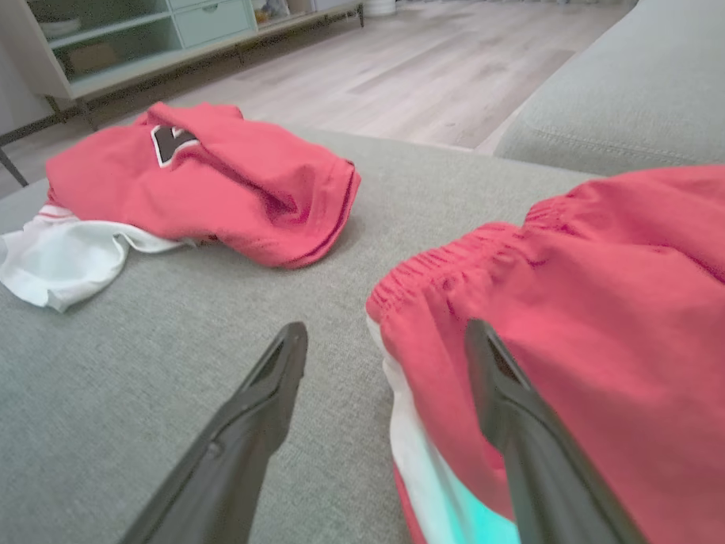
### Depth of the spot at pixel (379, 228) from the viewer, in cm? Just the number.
25.1

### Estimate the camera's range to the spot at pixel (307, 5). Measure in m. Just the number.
2.351

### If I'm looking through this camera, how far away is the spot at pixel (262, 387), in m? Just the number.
0.081

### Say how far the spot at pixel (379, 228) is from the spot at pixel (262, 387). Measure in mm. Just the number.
180

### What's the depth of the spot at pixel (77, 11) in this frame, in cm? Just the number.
172.2

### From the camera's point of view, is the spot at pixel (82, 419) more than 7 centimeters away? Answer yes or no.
yes

